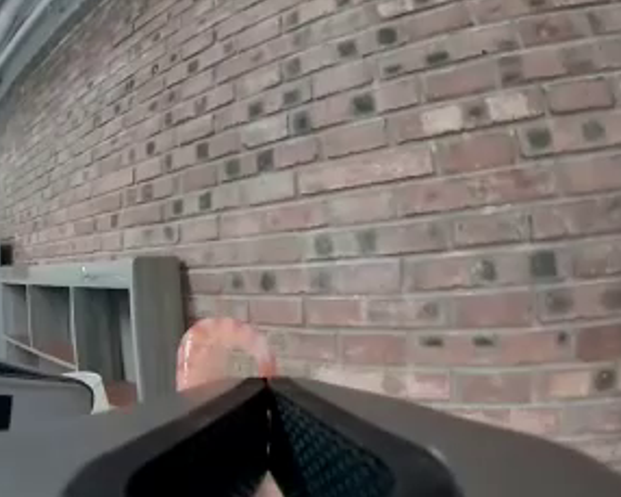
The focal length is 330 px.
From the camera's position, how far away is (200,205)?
672 millimetres

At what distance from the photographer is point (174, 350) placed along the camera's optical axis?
644mm

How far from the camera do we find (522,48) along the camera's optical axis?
0.414 meters

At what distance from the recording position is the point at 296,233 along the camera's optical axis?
1.903 feet

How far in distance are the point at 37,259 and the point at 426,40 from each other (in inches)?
57.50

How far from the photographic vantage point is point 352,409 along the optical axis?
88mm

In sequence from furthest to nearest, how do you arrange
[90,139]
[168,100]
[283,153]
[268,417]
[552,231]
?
[90,139], [168,100], [283,153], [552,231], [268,417]

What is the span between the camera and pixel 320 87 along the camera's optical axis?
1.819 ft

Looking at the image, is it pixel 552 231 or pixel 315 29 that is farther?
pixel 315 29

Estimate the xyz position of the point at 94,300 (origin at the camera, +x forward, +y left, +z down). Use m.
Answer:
(0.702, 0.527, 0.139)

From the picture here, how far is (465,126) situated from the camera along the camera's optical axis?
0.459 metres

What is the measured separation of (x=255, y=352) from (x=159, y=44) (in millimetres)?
953

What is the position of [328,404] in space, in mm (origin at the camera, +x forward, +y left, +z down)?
(91, -6, 45)

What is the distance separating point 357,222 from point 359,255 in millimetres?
53

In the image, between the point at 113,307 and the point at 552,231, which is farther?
the point at 113,307

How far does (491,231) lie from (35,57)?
2.085m

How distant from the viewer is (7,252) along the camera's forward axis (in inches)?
48.37

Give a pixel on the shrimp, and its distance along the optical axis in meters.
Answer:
(222, 357), 0.119 meters
